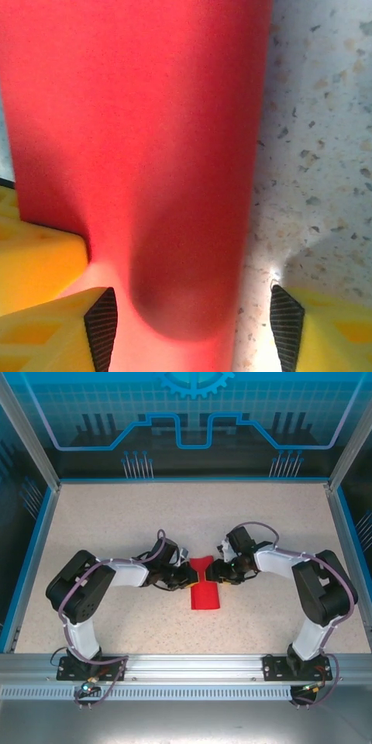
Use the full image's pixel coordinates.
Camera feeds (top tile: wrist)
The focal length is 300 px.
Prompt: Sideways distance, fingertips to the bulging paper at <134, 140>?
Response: Left by 1.7 centimetres

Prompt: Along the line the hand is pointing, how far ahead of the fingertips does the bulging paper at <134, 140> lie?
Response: 1.6 centimetres

